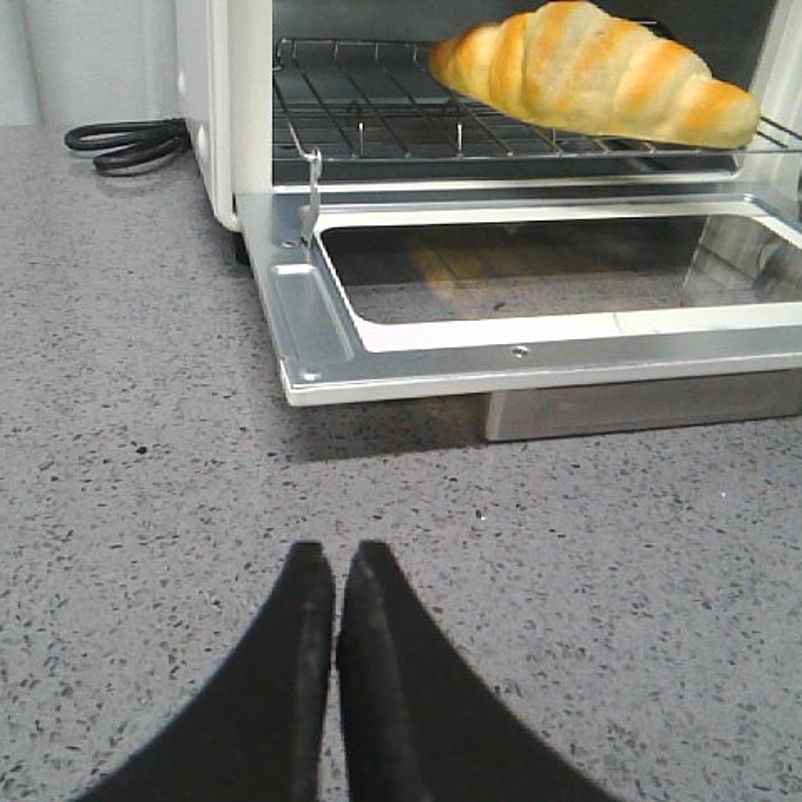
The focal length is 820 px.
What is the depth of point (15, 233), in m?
0.45
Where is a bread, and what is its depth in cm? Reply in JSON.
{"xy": [565, 65], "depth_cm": 36.6}
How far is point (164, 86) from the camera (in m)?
0.64
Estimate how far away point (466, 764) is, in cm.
6.5
